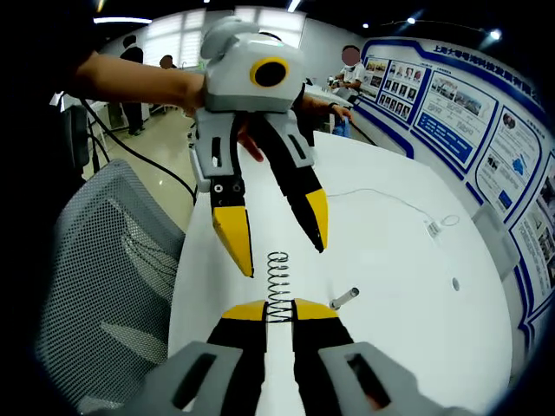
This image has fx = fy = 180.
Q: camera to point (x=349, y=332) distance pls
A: roughly 0.203m
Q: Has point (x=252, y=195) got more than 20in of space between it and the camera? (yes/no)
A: no
